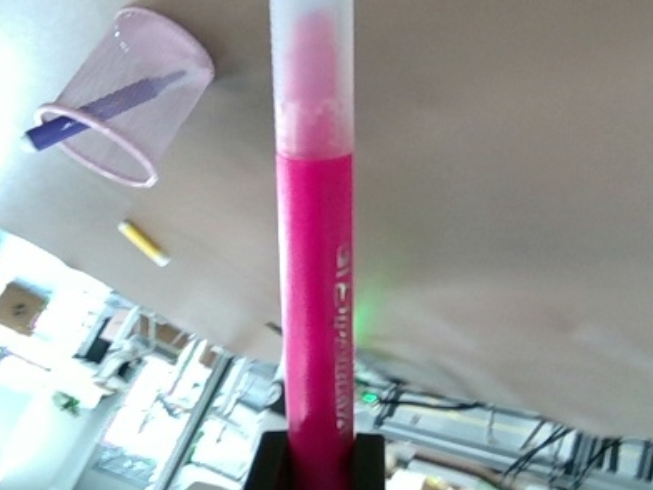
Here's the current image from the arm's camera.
(1) The holder at column 150, row 87 — depth? In inches, please.
Solution: Roughly 17.8 inches.
(2) Which is the more distant of the spot at column 638, row 2 and the spot at column 342, row 444?
Solution: The spot at column 638, row 2.
(3) Q: distance between the holder at column 150, row 87 and the spot at column 305, row 87? In inches, please.
Solution: Roughly 14.4 inches.
(4) Of the spot at column 433, row 57 and the spot at column 305, row 87, which sits deeper in the scene?
Solution: The spot at column 433, row 57.
(5) Depth of the spot at column 475, row 134 from the viewer? In inches, please.
Solution: Roughly 16.6 inches.
